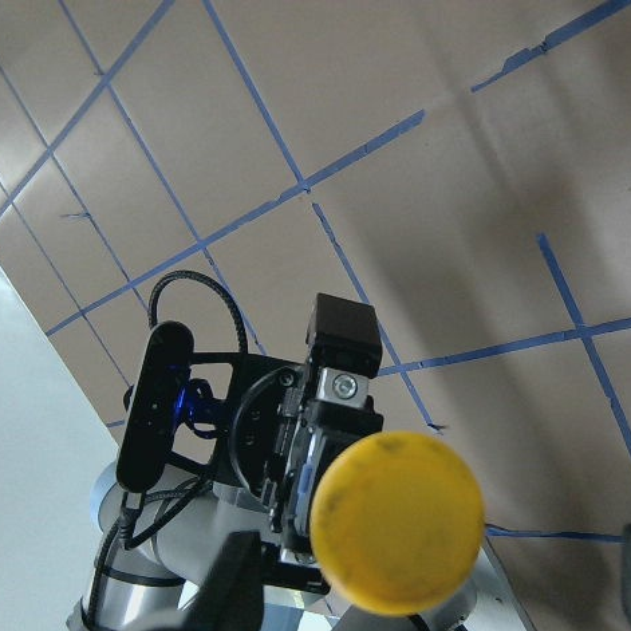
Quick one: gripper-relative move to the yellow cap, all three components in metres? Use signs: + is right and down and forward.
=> (-0.011, -0.009, 0.000)
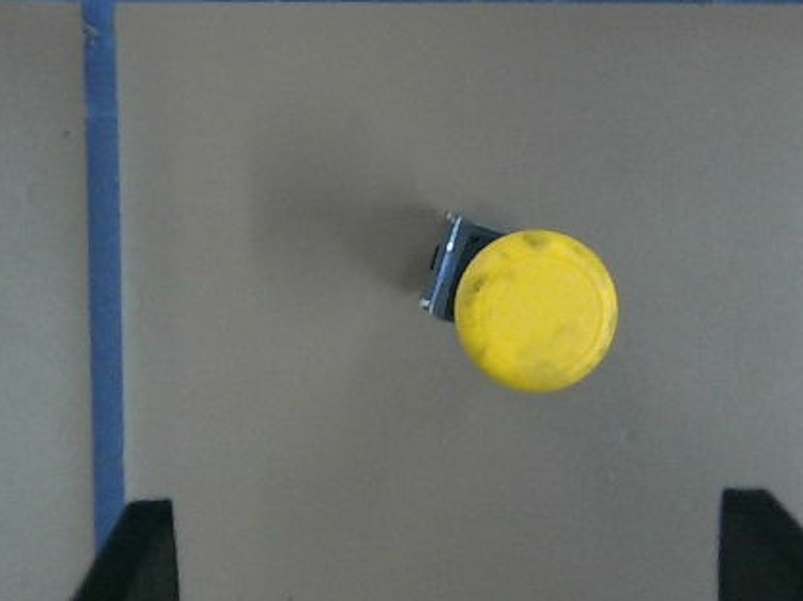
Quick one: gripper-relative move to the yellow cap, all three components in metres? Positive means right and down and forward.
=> (0.026, -0.027, 0.052)
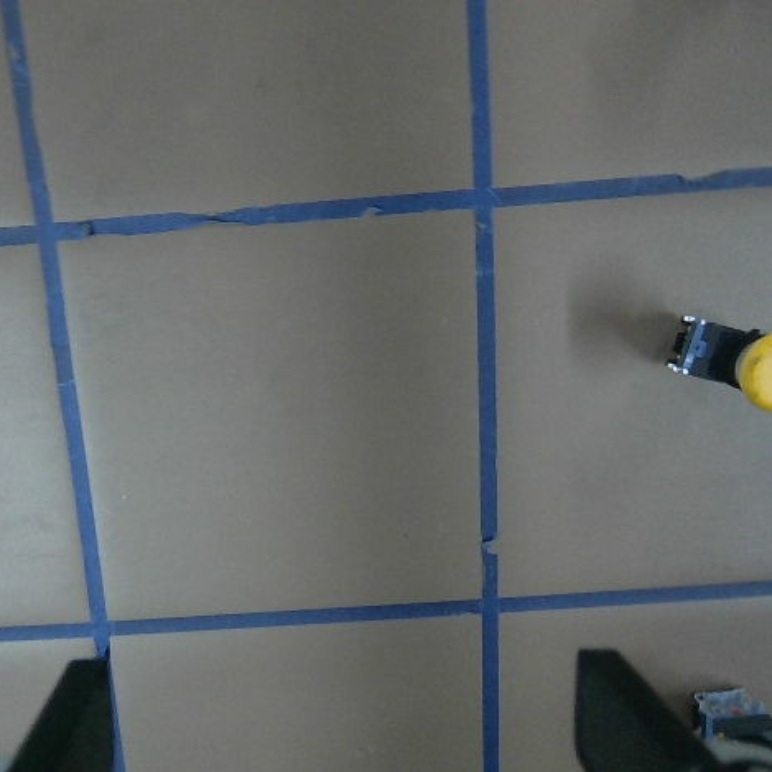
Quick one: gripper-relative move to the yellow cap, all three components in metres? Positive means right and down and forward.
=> (0.216, -0.052, 0.200)
